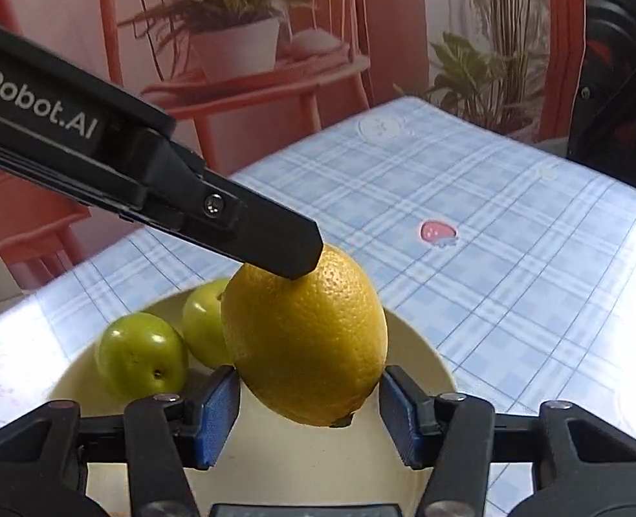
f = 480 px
point-to-point distance the plate at (430, 356)–point (393, 499): 2.4 inches.
range to the plate at (430, 356): 7.8 inches.
farther target (point (393, 499), point (296, 136)): Point (296, 136).
point (457, 407) depth: 3.6 inches.
viewer distance to point (409, 483): 6.9 inches.
farther one between point (39, 66) and point (121, 12): Point (121, 12).
point (624, 321) depth from viewpoint: 8.9 inches.
